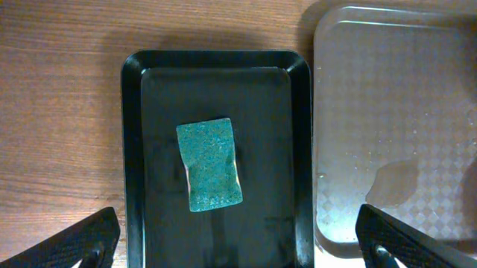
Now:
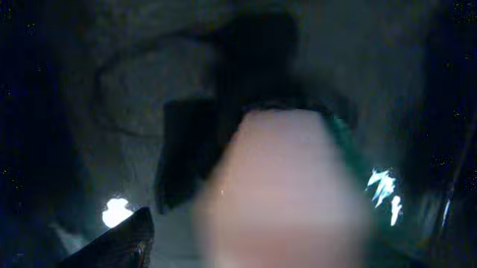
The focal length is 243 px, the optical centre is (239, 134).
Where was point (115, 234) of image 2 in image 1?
on the gripper
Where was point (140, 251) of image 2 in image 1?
on the gripper
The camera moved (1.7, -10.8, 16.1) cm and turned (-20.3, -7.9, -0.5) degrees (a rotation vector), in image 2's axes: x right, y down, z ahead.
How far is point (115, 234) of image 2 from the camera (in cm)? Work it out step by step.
Same point in image 1: it moves with the camera, so can't triangulate
Depth by eye ≈ 7.1 cm
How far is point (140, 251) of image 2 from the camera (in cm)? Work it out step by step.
Same point in image 1: it moves with the camera, so can't triangulate
Depth by eye ≈ 8.3 cm
